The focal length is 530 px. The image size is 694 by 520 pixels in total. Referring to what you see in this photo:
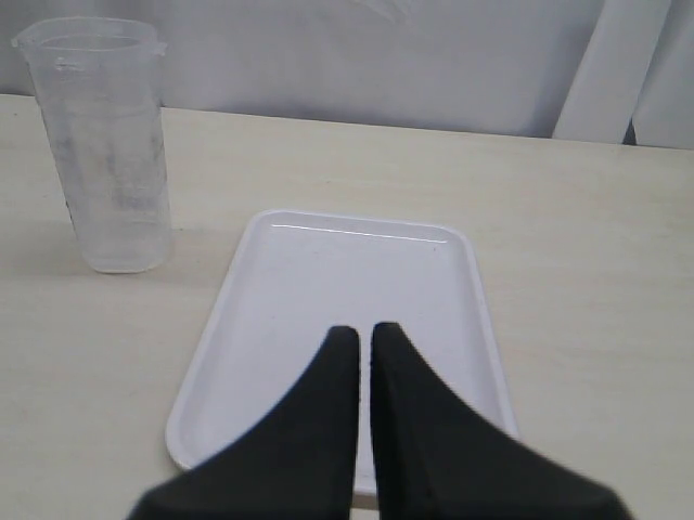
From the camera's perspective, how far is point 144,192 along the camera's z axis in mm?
392

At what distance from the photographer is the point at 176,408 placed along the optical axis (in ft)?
1.03

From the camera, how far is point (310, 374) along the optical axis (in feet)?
0.30

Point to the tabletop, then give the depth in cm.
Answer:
(576,238), 52.0 cm

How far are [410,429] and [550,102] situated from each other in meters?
0.71

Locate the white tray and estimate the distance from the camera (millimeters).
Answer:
[358, 265], 453 millimeters

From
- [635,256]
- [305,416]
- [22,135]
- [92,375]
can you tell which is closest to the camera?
[305,416]

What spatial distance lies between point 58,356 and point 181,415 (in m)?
0.10

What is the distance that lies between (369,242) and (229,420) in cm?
21.5

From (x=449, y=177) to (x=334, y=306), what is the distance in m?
0.26

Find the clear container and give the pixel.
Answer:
(106,153)

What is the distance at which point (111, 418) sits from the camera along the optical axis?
313 millimetres

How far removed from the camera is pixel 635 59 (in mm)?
624

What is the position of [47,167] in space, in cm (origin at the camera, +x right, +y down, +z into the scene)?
(-30.1, -7.2, 54.4)

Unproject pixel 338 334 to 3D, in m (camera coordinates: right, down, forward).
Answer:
(-0.001, 0.020, 0.109)

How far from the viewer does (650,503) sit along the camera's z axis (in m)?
0.30

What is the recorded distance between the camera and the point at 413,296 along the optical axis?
426 millimetres

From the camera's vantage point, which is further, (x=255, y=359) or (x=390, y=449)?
(x=255, y=359)

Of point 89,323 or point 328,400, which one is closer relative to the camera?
point 328,400

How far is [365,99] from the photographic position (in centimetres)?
70.3
